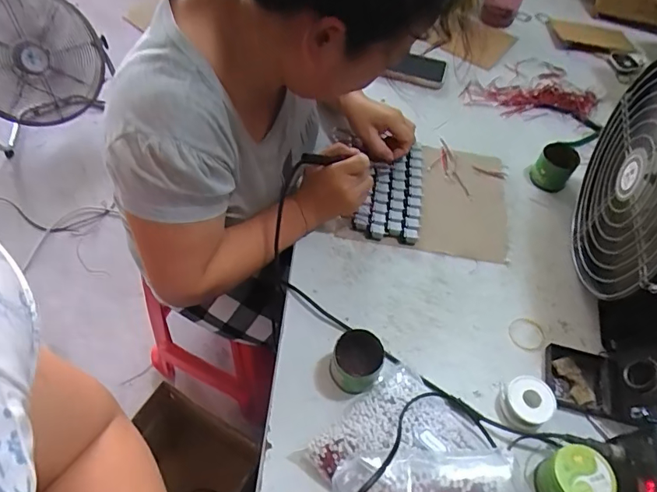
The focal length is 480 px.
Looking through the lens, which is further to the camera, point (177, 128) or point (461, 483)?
point (177, 128)

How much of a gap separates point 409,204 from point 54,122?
161.6cm

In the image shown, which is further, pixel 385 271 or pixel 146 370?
pixel 146 370

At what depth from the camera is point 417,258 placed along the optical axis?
2.161 ft

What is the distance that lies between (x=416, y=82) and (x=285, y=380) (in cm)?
59.2

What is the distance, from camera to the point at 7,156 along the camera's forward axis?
1736 millimetres

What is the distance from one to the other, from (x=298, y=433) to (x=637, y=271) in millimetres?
396

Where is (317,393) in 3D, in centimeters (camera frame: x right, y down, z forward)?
(-1.3, 16.9, 55.2)

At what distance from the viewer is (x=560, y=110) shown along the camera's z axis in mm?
860

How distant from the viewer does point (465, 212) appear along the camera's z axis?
28.38 inches

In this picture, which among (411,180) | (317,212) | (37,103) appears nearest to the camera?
(317,212)

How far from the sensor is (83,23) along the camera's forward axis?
5.783ft

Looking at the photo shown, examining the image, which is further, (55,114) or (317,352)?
(55,114)

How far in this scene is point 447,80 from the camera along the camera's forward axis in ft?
2.88

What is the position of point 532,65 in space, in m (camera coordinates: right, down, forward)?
(0.400, -0.355, 0.943)

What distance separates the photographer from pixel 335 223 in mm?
673

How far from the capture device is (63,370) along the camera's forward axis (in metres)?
0.34

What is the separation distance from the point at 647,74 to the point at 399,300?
0.41 m

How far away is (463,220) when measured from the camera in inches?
28.22

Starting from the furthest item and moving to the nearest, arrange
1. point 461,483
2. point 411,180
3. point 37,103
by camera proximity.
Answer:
point 37,103 > point 411,180 > point 461,483

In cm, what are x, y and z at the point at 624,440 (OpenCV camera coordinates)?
(30.9, 20.3, 50.2)

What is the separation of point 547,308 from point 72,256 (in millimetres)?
1472

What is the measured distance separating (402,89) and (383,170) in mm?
220
